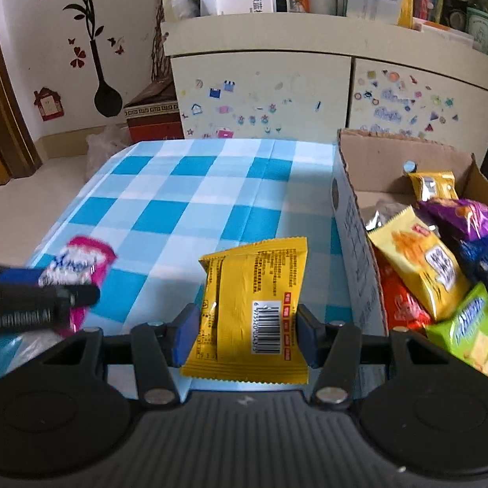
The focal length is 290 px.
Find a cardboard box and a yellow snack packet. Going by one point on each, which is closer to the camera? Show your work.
Cardboard box: pixel (355, 228), depth ~ 22.2 cm
Yellow snack packet: pixel (253, 311), depth ~ 13.1 cm
Comparison: 13.1 < 22.2
Closer to the camera: yellow snack packet
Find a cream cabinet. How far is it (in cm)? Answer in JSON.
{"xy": [328, 91], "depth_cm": 36.7}
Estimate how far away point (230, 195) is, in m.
0.35
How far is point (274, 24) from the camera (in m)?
0.31
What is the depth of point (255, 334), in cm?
12.7
